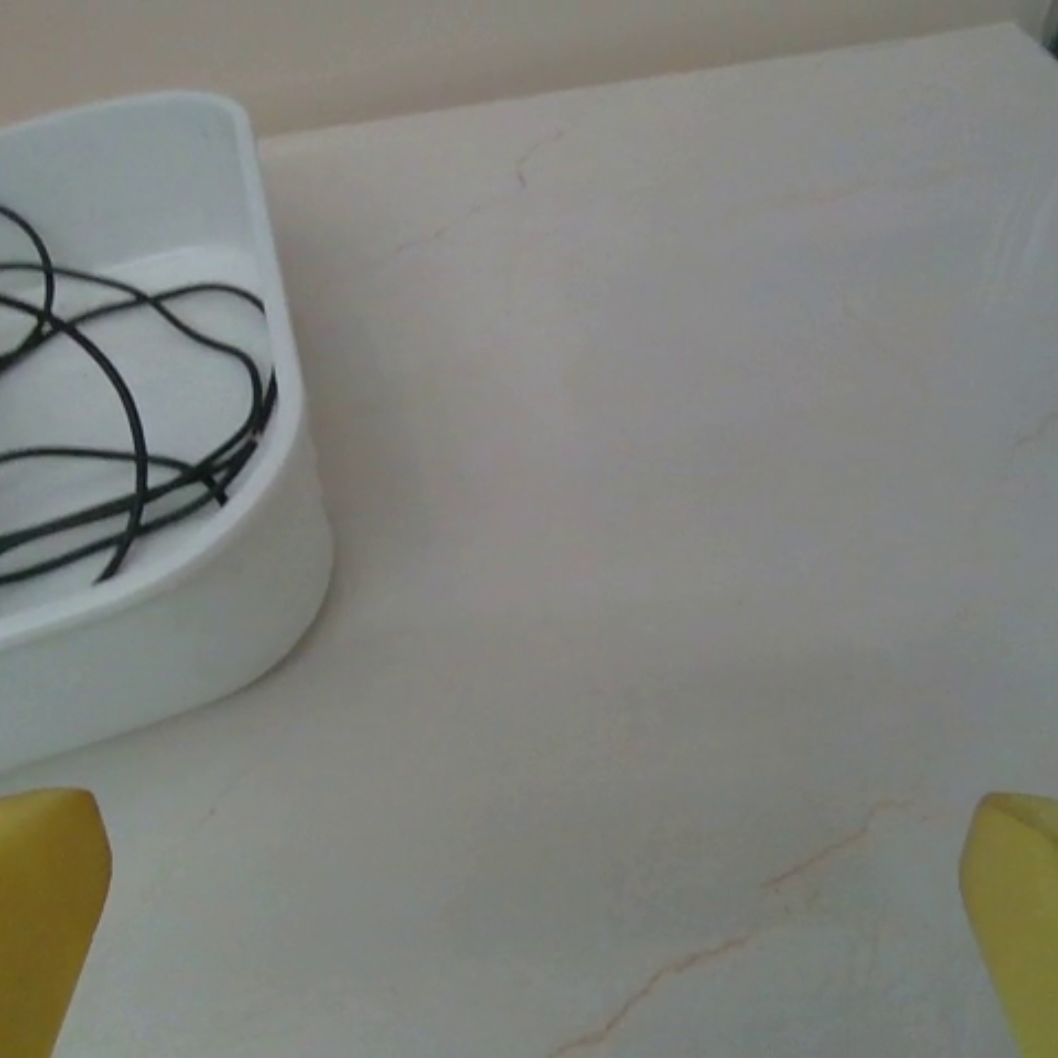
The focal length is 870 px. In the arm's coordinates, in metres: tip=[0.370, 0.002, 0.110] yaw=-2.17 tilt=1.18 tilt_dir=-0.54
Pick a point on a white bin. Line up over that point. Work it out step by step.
White bin: at (153, 640)
Spot straight below the gripper: (591, 1025)
Error right in the picture ≈ -0.088 m
Error up in the picture ≈ 0.065 m
Picture right, in the arm's axes = (cos(yaw), sin(yaw)) = (cos(-2.17), sin(-2.17)) = (-0.564, -0.826)
Picture up, in the arm's axes = (-sin(yaw), cos(yaw)) = (0.826, -0.564)
Move = error right * picture right + error up * picture up = -0.088 * (-0.564, -0.826) + 0.065 * (0.826, -0.564) = (0.103, 0.036) m
Target = tip + move = (0.370, 0.002) + (0.103, 0.036) = (0.473, 0.038) m
Length of the move = sqrt(0.103^2 + 0.036^2) = 0.109 m
Already lined up (within 0.02 m)? 0.109 >= 0.02, so no
